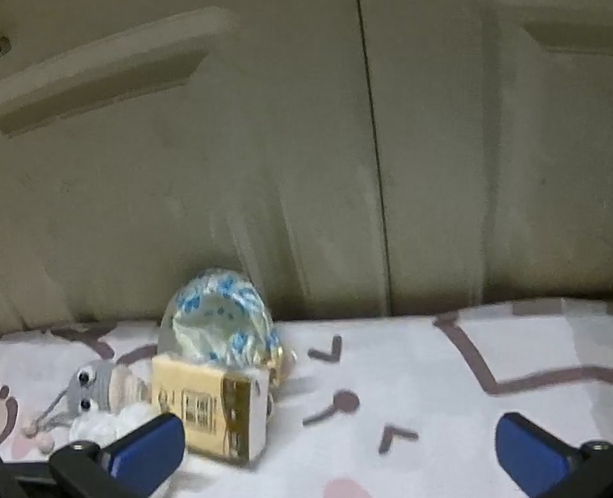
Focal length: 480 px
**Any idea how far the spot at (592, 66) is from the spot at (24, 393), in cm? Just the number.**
47.4

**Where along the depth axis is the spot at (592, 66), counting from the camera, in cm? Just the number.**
22.5

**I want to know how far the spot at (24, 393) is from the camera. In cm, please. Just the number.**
34.3

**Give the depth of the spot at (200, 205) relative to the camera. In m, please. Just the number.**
0.313

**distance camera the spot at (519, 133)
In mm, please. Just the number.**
258

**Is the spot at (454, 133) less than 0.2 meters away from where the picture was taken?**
no

